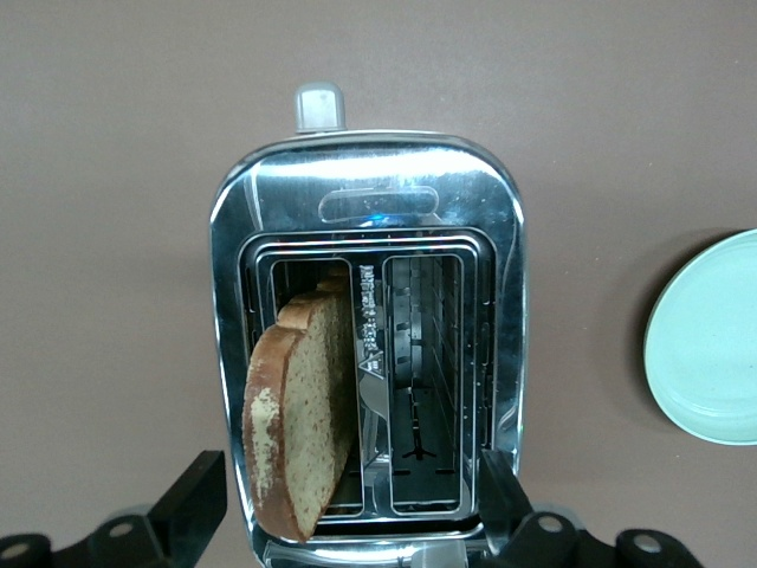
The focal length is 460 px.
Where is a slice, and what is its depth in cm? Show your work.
Position in the image: (301, 408)
Opposite edges: (299, 296), (299, 540)
Size in the image = 540 - 296 = 244 px
Physical size ≈ 11.1 cm
Depth = focal length × physical size / size in the image = 460 × 11.1 / 244 = 20.9 cm
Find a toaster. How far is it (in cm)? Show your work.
Position in the image: (414, 212)
Opposite edges: (215, 324), (526, 324)
Size in the image = 526 - 215 = 311 px
Physical size ≈ 14.9 cm
Depth = focal length × physical size / size in the image = 460 × 14.9 / 311 = 22.0 cm
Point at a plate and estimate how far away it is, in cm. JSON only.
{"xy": [700, 343], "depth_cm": 40.8}
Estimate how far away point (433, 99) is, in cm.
36.6
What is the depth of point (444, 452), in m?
0.29
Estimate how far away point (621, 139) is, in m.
0.37
